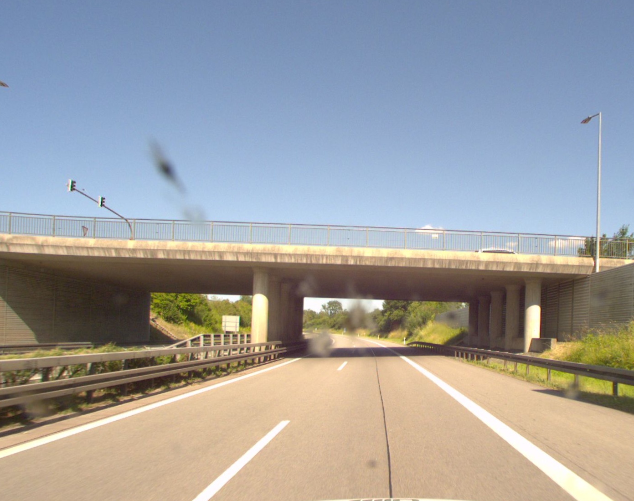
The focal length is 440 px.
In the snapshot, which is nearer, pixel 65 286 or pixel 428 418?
pixel 428 418

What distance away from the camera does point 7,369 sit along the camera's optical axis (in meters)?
7.85

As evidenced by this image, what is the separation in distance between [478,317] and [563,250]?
17182 millimetres

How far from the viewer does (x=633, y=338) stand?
15601 mm

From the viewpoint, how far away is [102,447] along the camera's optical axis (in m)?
6.48

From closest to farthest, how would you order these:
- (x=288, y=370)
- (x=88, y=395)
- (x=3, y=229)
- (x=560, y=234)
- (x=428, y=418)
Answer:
1. (x=428, y=418)
2. (x=88, y=395)
3. (x=288, y=370)
4. (x=560, y=234)
5. (x=3, y=229)

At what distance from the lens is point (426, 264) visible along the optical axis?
78.0 feet

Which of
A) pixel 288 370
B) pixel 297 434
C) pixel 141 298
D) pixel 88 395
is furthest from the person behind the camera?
pixel 141 298

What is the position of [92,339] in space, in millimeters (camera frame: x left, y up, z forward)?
(17277, -7077, 36663)

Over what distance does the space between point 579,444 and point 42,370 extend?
30.9ft

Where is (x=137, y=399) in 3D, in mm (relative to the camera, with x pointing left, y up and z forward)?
(4528, -3799, 11585)

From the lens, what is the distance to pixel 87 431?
771cm

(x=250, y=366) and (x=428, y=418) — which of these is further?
(x=250, y=366)

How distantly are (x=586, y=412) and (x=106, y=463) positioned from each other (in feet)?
25.8

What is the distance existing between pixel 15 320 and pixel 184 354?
19252mm

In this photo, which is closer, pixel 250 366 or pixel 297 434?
pixel 297 434

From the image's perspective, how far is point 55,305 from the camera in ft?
108

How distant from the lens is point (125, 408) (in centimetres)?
1026

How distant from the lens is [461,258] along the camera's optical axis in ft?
77.2

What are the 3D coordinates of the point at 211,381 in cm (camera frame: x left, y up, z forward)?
(371, -465, 1595)

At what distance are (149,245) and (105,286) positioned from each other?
16010mm

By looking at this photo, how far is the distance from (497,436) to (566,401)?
3882 millimetres

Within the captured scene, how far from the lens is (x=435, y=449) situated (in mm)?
5337
